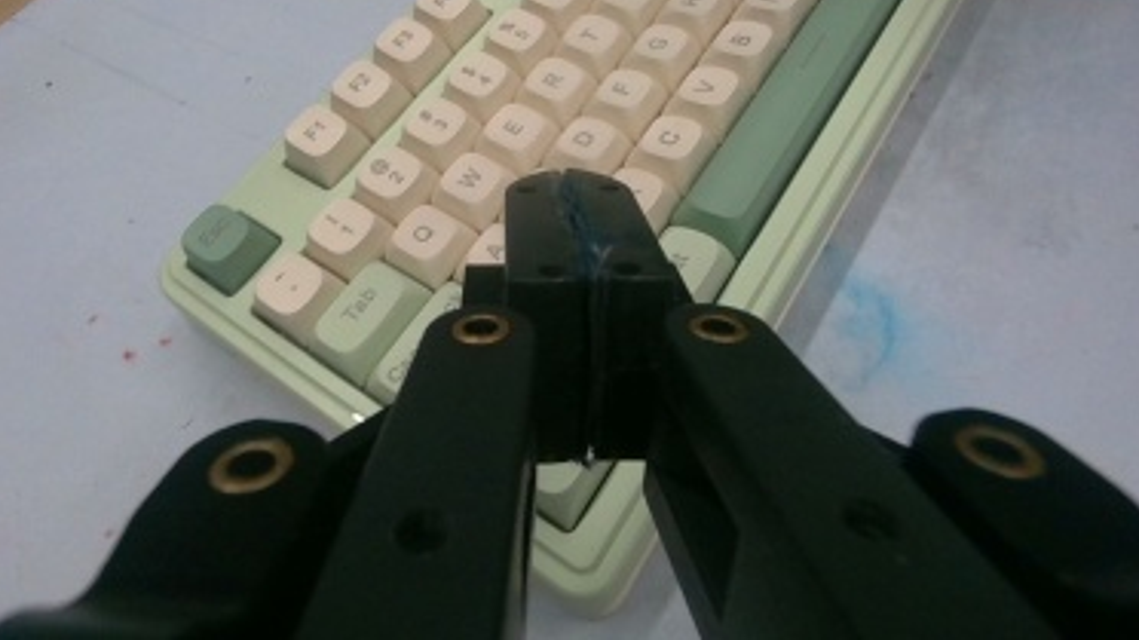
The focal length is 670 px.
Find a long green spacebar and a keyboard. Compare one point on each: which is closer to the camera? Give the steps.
Long green spacebar: at (730, 197), depth ≈ 15.2 cm
Keyboard: at (669, 47), depth ≈ 17.8 cm
Depths: 15.2 < 17.8
Answer: long green spacebar
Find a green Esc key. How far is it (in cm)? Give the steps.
Location: (228, 243)
Opposite edges: (202, 273), (247, 219)
Span in pixels = √((247 - 202)² + (273 - 219)²) = 70 px
Actual span ≈ 1.7 cm
Distance from the camera = focal length · actual span / span in pixels = 670 · 1.7 / 70 = 16.3 cm
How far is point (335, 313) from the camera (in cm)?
15.3
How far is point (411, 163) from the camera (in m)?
0.170
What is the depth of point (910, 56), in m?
0.173
